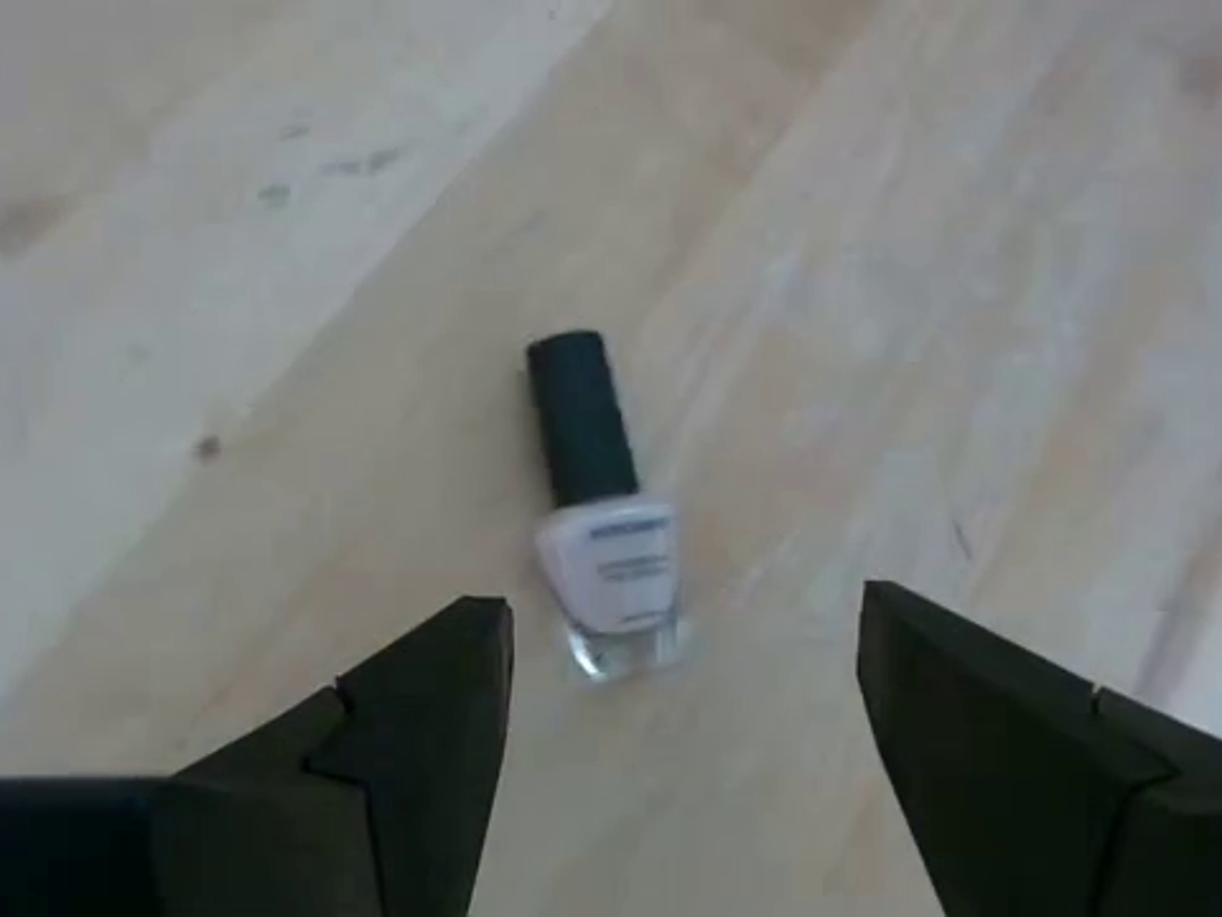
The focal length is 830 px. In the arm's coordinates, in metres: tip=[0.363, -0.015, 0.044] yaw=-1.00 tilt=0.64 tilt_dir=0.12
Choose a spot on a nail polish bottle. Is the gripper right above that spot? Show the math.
Nail polish bottle: at (599, 518)
Where the gripper would land: (589, 622)
Error right in the image ≈ 0.000 m
Error up in the image ≈ 0.018 m
Image right, in the arm's axes = (cos(yaw), sin(yaw)) = (cos(-1.00), sin(-1.00)) = (0.540, -0.841)
Image up, in the arm's axes = (-sin(yaw), cos(yaw)) = (0.841, 0.540)
Move = error right × image right + error up × image up = 0.000 × (0.540, -0.841) + 0.018 × (0.841, 0.540) = (0.015, 0.010) m
Target = tip + move = (0.363, -0.015) + (0.015, 0.010) = (0.378, -0.005) m
Length of the move = √(0.015² + 0.010²) = 0.018 m
Lined up (within 0.02 m)? 0.018 < 0.02, so yes
